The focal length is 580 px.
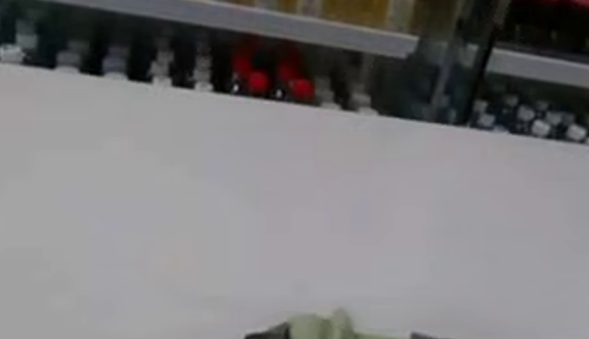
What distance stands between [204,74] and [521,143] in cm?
65.6

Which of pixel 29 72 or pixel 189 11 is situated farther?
pixel 189 11

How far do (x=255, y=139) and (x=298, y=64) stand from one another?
730mm

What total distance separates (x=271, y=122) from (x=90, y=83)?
0.129 m

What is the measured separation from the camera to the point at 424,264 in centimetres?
31.4

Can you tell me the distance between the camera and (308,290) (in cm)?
27.8

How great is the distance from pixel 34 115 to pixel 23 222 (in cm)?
10.7

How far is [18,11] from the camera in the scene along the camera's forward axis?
1.055 metres

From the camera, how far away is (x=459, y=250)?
1.090 ft

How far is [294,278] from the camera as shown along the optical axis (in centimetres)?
28.3

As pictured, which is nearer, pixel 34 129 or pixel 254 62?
pixel 34 129

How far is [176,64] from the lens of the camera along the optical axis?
105.9 cm

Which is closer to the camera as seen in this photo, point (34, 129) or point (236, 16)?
point (34, 129)

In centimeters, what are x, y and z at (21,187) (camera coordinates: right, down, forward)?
(-14.0, 0.9, 30.4)

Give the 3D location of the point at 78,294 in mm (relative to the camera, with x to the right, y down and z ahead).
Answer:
(-92, 53, 248)

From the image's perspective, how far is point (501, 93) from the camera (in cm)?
122.5

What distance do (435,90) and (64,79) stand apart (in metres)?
0.652

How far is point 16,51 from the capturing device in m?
0.920

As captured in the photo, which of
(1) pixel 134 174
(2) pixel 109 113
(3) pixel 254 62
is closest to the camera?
(1) pixel 134 174

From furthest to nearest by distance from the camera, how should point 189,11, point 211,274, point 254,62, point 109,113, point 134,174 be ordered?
point 254,62 > point 189,11 > point 109,113 > point 134,174 > point 211,274

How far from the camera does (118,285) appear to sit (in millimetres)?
257

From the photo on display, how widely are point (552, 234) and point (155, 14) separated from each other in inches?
27.86

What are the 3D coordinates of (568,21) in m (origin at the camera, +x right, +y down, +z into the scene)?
(0.488, -0.261, 1.030)
